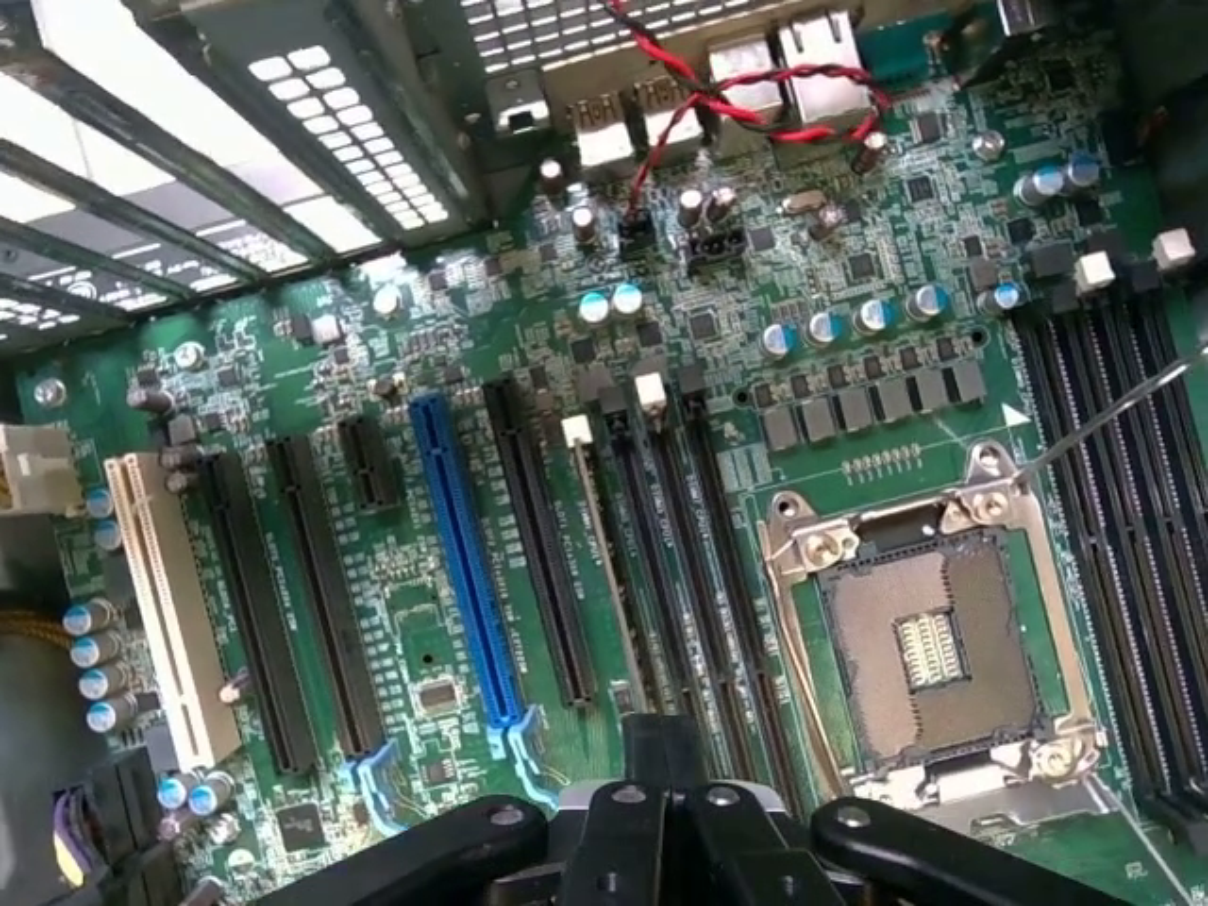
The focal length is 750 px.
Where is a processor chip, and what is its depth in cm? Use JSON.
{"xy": [937, 678], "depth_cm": 20.3}
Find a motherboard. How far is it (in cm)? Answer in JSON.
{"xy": [548, 476], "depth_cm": 20.7}
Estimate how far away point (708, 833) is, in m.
0.091
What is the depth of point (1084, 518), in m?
0.198
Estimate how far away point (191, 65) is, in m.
0.109
